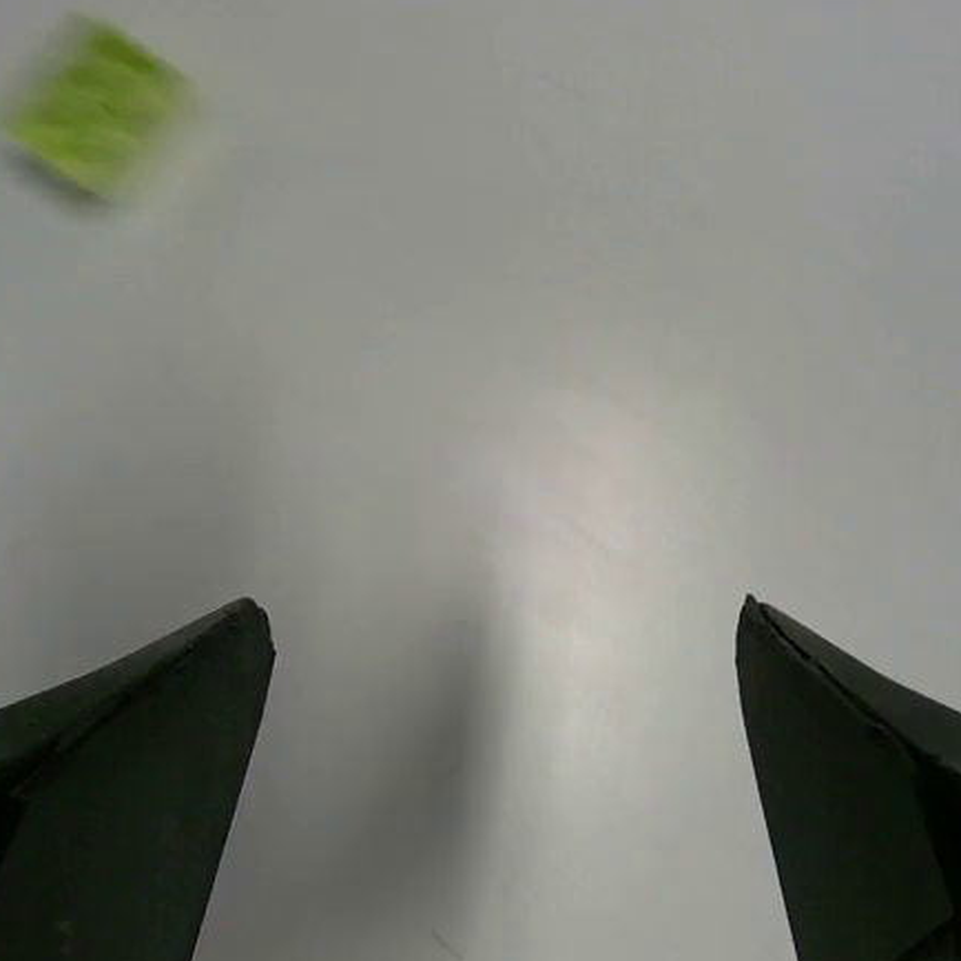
the small lime-green studded plastic brick long side - 0.047 metres.
